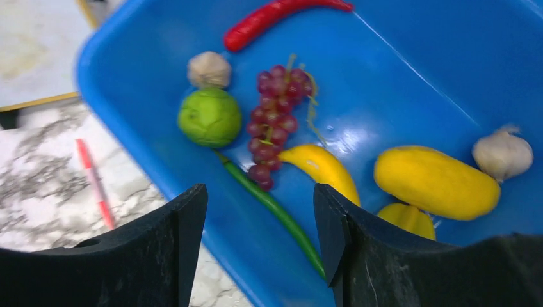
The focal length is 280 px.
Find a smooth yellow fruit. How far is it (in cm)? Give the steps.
Position in the image: (419, 175)
Opposite edges: (378, 158), (494, 207)
Apparent span = √((494 - 378)² + (207 - 158)²) = 126 px
True span ≈ 11.5 cm
Distance = focal length · true span / apparent span = 280 · 11.5 / 126 = 25.6 cm
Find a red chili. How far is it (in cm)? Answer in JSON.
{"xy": [244, 34], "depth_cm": 32.6}
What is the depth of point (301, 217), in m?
0.32
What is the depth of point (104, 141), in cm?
37.1
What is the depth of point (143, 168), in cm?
22.7
